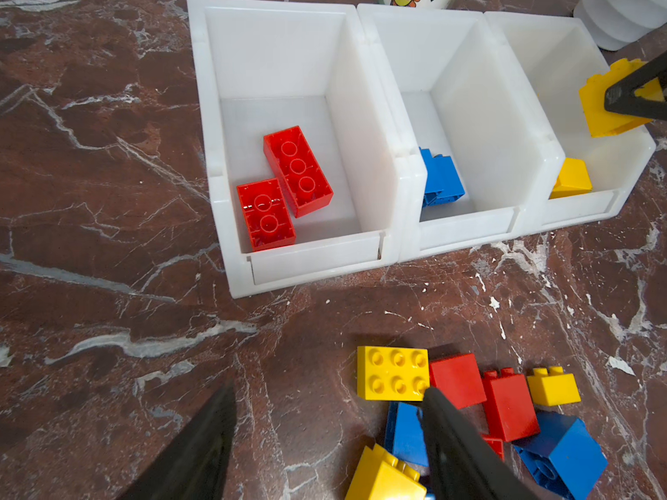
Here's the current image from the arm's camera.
Q: Between the claim that the yellow lego at (394,377) is further left than the small yellow brick at (553,388) and the claim that the small yellow brick at (553,388) is further left than the yellow lego at (394,377), which is correct, the first claim or the second claim? Return JSON.
A: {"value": "the first claim"}
Q: If someone looked at this image through the back of the sheet, on which side of the yellow lego at (394,377) would they see the blue brick at (562,455), left or right? Return JSON.
A: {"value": "left"}
Q: A hand reaching in from which edge of the photo is more likely to knock the small yellow brick at (553,388), right or left? Return JSON.
A: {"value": "right"}
Q: Which side should I shove the blue brick at (562,455) from, left or right, so it slides out of the frame across the closer side edge? Return JSON.
A: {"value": "left"}
